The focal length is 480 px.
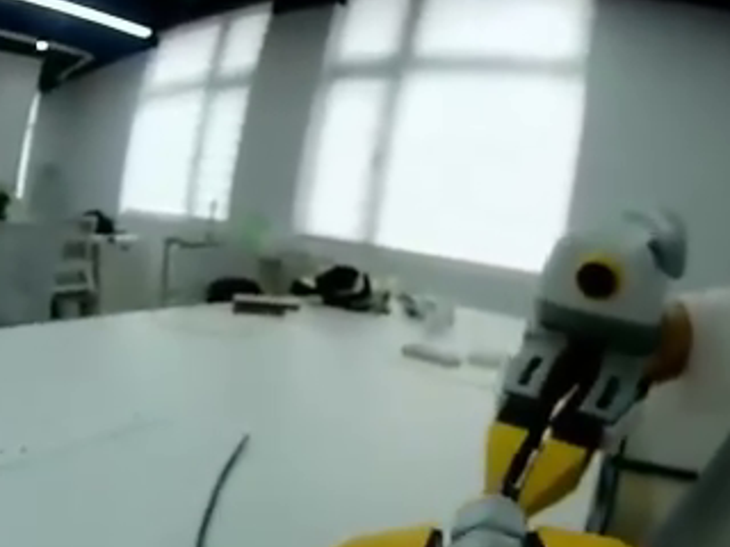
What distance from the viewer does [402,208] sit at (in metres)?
2.713

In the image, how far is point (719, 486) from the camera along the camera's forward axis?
227 millimetres

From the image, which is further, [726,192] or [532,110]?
[532,110]

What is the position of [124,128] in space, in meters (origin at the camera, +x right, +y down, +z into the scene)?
(-2.372, -1.380, 4.090)

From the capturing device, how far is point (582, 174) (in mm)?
2204

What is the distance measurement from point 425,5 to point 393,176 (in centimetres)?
110.8

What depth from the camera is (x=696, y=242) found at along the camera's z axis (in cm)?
191.2

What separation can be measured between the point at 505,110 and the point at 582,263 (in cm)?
241.1

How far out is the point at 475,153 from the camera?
2497 millimetres

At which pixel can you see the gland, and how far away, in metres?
(489,534), 0.090 metres

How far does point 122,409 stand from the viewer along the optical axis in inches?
25.50

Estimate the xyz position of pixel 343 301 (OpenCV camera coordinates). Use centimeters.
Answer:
(-7.6, 9.7, 168.2)

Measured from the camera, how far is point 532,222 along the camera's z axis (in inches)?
92.63

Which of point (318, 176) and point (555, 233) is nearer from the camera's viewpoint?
point (555, 233)

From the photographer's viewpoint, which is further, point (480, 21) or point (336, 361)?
point (480, 21)

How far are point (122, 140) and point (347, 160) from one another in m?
2.641

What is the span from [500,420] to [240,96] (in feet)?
11.608

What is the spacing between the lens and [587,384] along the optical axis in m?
0.257
